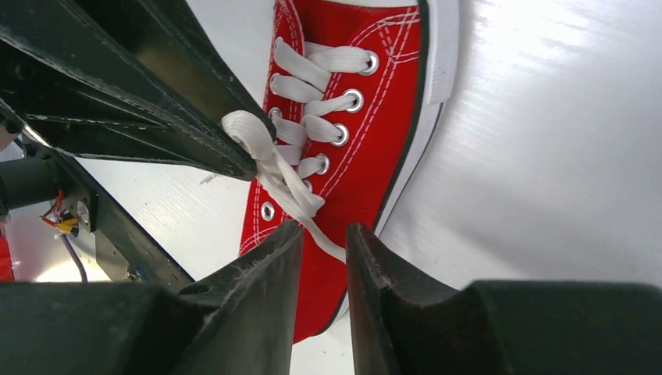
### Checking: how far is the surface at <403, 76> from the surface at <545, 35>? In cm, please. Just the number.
6

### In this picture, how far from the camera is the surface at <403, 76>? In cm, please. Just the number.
14

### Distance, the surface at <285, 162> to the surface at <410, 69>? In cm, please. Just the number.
7

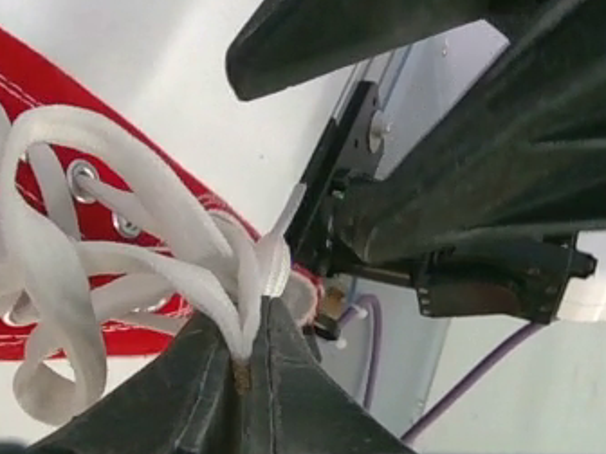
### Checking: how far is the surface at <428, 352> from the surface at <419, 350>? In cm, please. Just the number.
6

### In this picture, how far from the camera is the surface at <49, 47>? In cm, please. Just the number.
23

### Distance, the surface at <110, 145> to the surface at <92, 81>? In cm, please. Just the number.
13

